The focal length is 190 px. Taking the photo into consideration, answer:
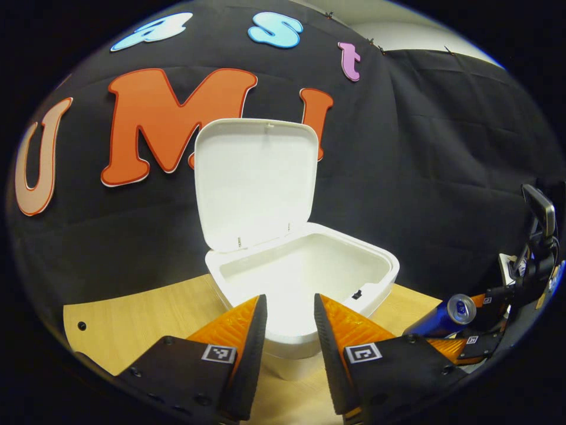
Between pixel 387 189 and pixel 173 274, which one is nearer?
pixel 173 274

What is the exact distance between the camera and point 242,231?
0.869 feet

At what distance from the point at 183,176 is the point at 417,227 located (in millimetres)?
932

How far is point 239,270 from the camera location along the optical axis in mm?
256

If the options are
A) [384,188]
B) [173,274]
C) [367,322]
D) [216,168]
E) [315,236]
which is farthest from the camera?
[384,188]

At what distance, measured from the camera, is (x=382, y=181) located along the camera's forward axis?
788 millimetres

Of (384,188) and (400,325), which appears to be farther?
(384,188)

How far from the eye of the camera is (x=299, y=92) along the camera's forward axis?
47.8 centimetres

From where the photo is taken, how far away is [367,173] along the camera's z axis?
0.758m

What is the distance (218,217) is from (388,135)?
85.5cm

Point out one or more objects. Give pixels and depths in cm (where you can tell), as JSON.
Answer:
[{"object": "white garbage bin", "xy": [323, 277]}, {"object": "black cloth wall", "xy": [441, 177], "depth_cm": 59.4}]

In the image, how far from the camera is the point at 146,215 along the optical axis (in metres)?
0.350

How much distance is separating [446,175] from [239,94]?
85.2 cm

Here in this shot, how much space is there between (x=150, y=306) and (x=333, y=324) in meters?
0.562

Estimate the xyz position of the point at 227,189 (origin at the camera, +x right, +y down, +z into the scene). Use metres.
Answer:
(-0.070, -0.034, 0.230)

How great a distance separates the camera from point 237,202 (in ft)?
0.806

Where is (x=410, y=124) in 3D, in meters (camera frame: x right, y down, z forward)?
(0.588, -0.471, 0.644)

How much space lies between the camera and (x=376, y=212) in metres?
0.832
